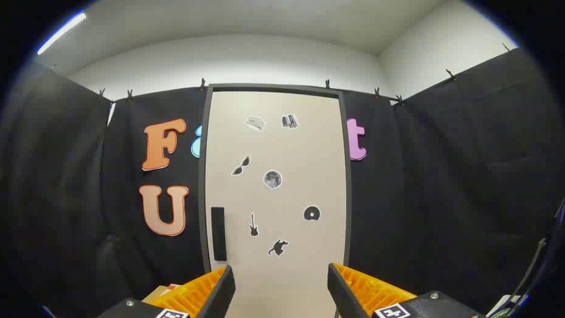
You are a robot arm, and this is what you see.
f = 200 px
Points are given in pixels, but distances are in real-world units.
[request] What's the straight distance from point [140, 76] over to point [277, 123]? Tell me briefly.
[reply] Looks like 168.4 cm.
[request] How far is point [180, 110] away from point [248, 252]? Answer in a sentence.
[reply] My estimate is 100.5 cm.
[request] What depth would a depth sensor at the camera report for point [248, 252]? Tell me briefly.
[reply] Maybe 40.6 cm.
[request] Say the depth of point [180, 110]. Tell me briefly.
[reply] About 104.4 cm from the camera.
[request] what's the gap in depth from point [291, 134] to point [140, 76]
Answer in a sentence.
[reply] That's about 82.6 cm.
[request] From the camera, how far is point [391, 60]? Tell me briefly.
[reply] Maybe 170.2 cm.
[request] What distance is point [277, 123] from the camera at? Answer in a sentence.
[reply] It's about 48.7 cm away.
